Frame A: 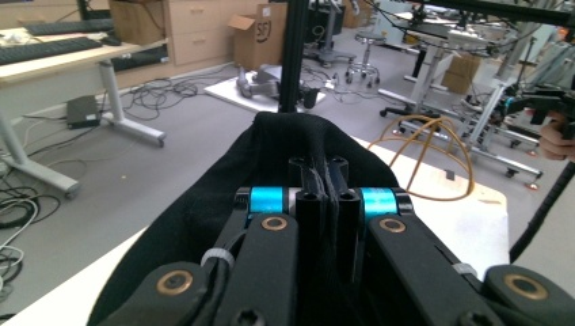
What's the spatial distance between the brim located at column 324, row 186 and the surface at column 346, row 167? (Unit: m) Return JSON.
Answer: {"result_m": 0.02}
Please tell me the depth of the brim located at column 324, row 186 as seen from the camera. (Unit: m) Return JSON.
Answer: {"result_m": 0.09}
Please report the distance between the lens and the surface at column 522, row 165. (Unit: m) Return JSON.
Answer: {"result_m": 1.91}
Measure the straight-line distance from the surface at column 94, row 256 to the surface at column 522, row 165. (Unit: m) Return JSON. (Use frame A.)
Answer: {"result_m": 2.46}
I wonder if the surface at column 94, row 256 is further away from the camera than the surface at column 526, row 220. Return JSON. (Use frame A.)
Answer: {"result": false}
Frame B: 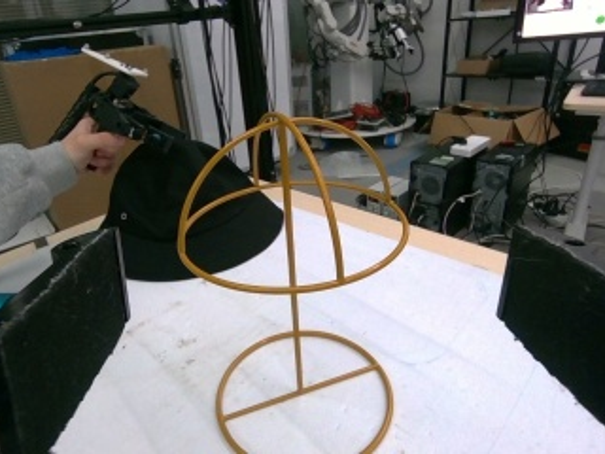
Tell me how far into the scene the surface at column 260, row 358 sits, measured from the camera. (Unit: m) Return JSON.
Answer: {"result_m": 0.42}
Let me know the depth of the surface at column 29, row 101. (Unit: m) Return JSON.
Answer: {"result_m": 1.70}
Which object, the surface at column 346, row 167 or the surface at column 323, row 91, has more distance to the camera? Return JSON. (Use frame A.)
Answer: {"result": "surface at column 323, row 91"}
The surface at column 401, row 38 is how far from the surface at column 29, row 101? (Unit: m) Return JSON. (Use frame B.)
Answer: {"result_m": 2.64}
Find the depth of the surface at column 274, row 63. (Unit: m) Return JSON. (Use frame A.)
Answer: {"result_m": 3.24}
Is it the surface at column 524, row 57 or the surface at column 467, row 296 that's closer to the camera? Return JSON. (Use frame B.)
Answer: {"result": "surface at column 467, row 296"}
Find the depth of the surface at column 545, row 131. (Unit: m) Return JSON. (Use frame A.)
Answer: {"result_m": 0.50}
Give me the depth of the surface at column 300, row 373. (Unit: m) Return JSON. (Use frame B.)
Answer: {"result_m": 0.36}
